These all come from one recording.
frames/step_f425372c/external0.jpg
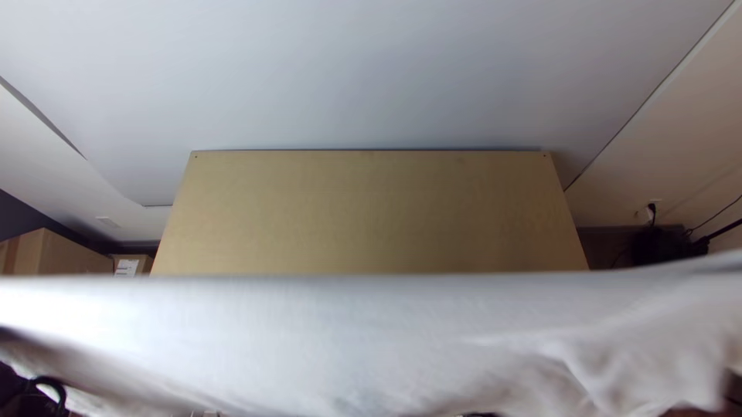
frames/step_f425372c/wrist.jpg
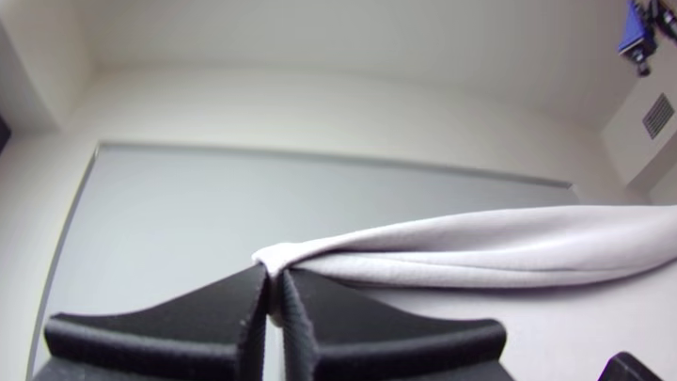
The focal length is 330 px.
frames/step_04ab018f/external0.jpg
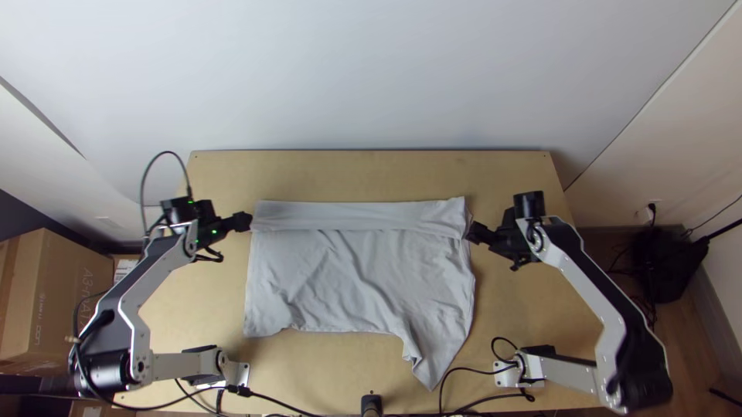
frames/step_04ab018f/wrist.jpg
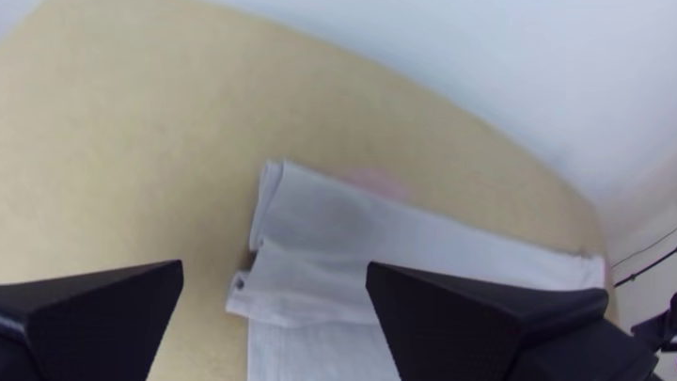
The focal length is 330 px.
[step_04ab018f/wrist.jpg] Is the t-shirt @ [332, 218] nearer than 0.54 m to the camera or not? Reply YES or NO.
YES

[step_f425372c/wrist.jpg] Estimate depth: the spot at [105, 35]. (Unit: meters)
~0.930 m

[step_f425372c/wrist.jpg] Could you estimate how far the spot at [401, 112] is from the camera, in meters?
~1.140 m

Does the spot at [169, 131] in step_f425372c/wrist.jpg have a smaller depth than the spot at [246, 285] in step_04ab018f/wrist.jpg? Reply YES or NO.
NO

